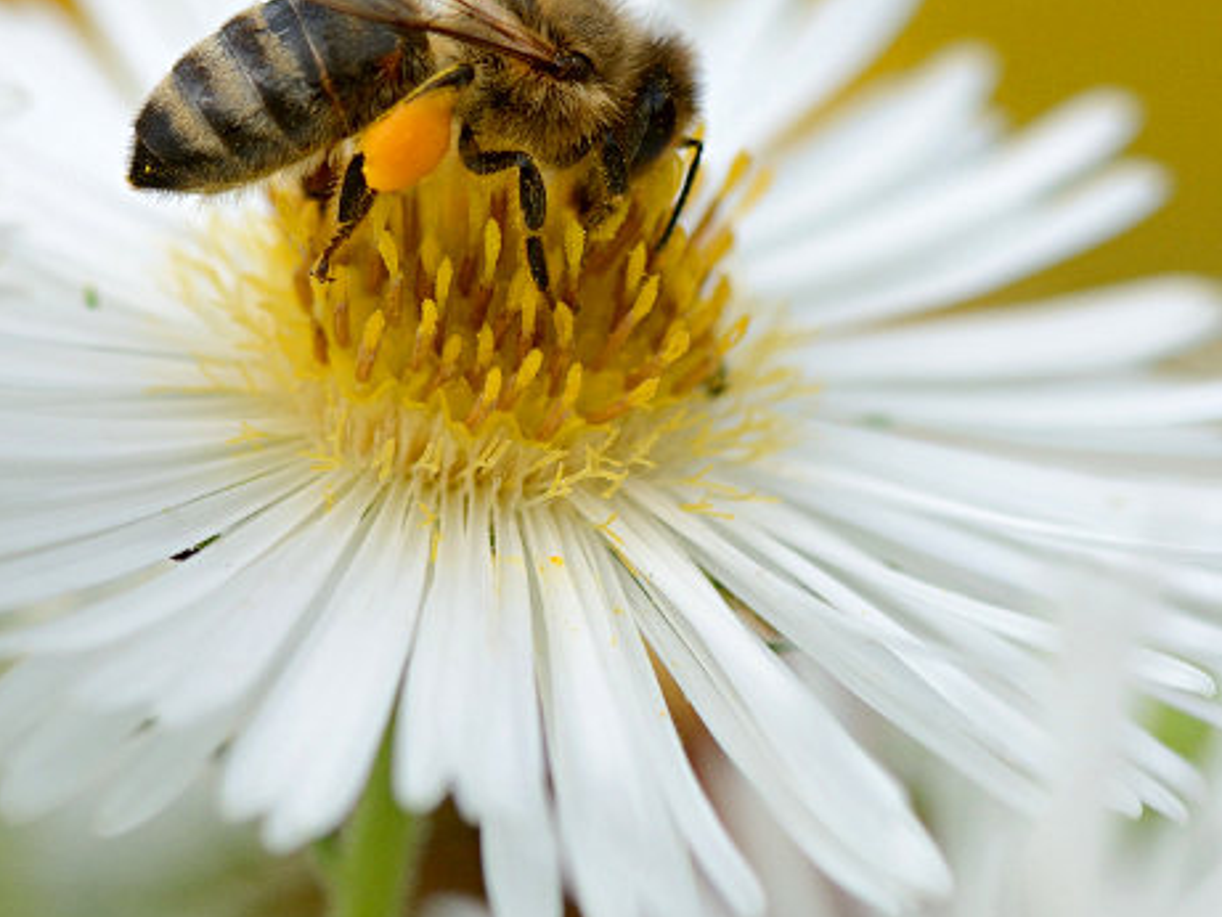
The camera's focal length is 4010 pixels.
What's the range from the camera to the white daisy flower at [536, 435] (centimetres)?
9.0
